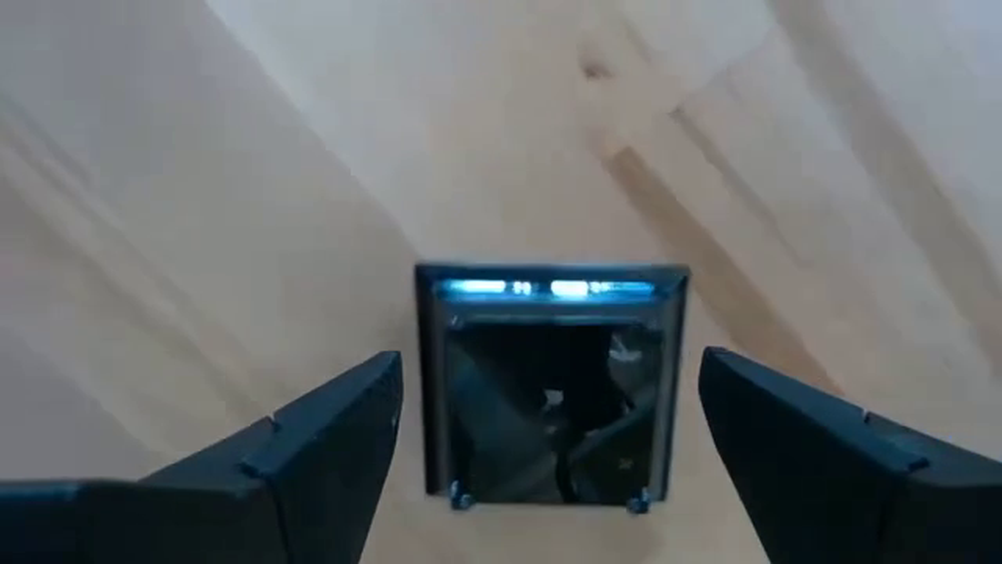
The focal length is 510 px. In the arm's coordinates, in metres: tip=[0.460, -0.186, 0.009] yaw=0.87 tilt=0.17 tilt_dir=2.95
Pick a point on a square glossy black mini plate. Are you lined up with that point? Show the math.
Square glossy black mini plate: pixel (548, 423)
Where the gripper would land: (559, 365)
Gap right in the image: about -0.002 m
Gap up in the image: about -0.015 m
Image right, in the arm's axes = (cos(yaw), sin(yaw)) = (cos(0.87), sin(0.87)) = (0.645, 0.764)
Image up, in the arm's axes = (-sin(yaw), cos(yaw)) = (-0.764, 0.645)
Move = gap right * image right + gap up * image up = -0.002 * (0.645, 0.764) + (-0.015) * (-0.764, 0.645) = (0.010, -0.011) m
Target = tip + move = (0.460, -0.186) + (0.010, -0.011) = (0.470, -0.197) m
Length of the move = sqrt(0.010^2 + (-0.011)^2) = 0.015 m
Lined up (within 0.02 m)? 0.015 < 0.02, so yes
